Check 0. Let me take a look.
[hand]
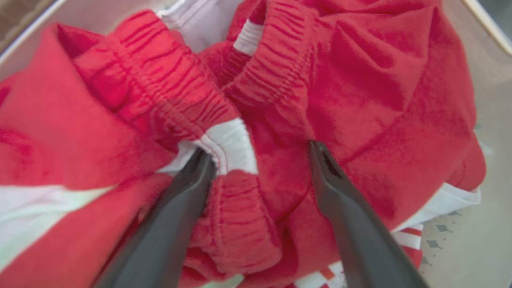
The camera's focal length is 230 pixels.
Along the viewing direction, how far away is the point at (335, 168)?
3.5 in.
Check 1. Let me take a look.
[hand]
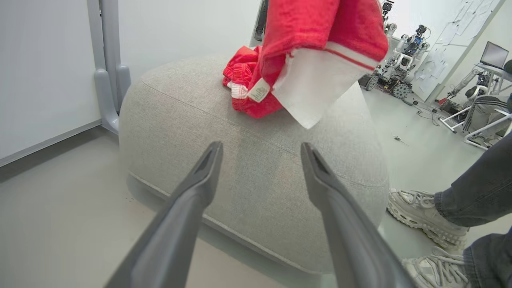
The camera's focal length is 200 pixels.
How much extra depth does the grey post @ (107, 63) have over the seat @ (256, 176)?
9.0 in.
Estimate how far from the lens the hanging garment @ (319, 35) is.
6.6 in.
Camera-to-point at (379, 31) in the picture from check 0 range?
3.9 in.
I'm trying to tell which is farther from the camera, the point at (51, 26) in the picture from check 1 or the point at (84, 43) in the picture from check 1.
The point at (84, 43) in the picture from check 1.
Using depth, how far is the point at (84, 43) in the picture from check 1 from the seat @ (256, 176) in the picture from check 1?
21.3 in.
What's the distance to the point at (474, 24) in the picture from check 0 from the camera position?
4.9 in.
